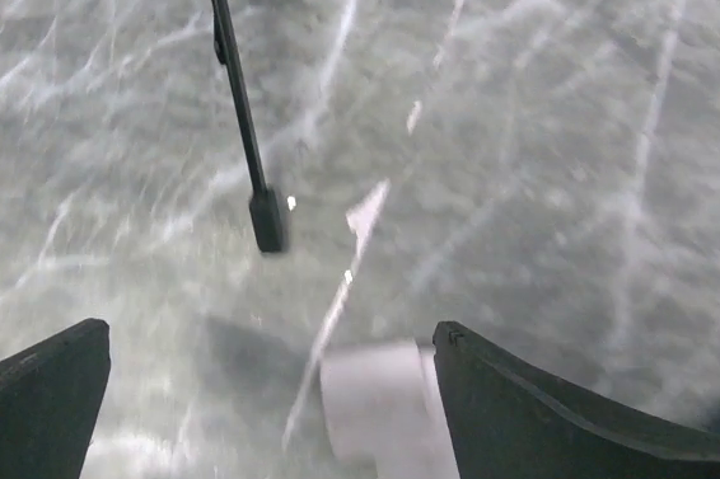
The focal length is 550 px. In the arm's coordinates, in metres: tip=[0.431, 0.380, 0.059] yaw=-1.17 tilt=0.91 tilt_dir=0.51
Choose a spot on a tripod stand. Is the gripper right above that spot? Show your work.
Tripod stand: at (266, 207)
Where the gripper would land: (293, 319)
Offset right in the picture ≈ -0.007 m
Offset up in the picture ≈ 0.039 m
Picture right, in the arm's axes = (cos(yaw), sin(yaw)) = (cos(-1.17), sin(-1.17)) = (0.390, -0.921)
Picture up, in the arm's axes = (-sin(yaw), cos(yaw)) = (0.921, 0.390)
Move = offset right × picture right + offset up × picture up = -0.007 × (0.390, -0.921) + 0.039 × (0.921, 0.390) = (0.033, 0.022) m
Goal = tip + move = (0.431, 0.380) + (0.033, 0.022) = (0.464, 0.402) m
Length of the move = √(0.033² + 0.022²) = 0.040 m
Lined up (within 0.02 m)? 0.040 ≥ 0.02, so no
